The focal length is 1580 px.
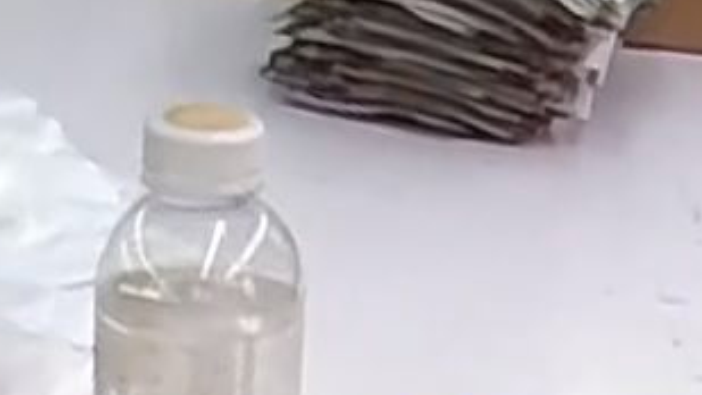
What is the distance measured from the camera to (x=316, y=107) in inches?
45.81

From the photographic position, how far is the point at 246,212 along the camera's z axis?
52.4 centimetres

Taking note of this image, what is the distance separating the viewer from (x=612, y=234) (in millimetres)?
909

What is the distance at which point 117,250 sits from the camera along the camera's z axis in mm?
546

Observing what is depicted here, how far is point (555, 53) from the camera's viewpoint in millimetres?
1062

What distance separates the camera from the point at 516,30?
1.056 m

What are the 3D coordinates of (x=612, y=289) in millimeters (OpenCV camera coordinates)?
(141, 50, 846)

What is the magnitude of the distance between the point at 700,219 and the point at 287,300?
467mm

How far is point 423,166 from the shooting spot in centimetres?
104.6

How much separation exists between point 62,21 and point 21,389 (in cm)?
83.0

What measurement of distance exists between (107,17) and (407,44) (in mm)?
456

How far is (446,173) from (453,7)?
0.115 m

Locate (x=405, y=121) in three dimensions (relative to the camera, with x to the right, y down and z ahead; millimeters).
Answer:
(38, -53, 1112)

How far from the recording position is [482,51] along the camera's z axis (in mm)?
1068

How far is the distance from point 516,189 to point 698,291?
0.186 m

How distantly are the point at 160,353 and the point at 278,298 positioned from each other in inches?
2.15

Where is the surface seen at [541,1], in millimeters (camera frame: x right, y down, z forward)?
(127, -130, 1049)

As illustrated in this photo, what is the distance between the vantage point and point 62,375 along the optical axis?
2.160 feet
